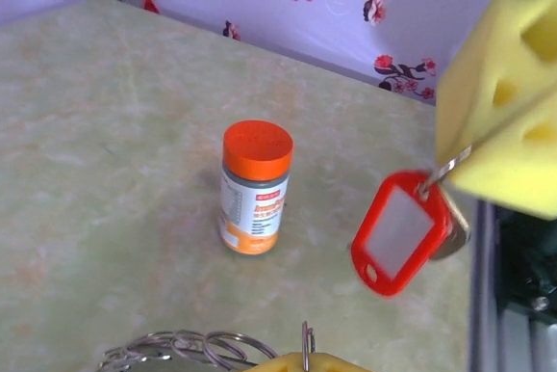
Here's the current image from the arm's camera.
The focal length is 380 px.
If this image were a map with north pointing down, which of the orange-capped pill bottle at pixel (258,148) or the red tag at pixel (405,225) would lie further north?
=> the red tag
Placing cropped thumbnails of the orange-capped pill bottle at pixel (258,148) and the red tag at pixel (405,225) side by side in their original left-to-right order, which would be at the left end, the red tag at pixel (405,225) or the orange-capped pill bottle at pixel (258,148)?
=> the orange-capped pill bottle
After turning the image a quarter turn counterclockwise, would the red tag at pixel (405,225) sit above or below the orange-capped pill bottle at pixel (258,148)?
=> above
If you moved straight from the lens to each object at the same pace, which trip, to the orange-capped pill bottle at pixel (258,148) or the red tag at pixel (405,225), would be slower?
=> the orange-capped pill bottle
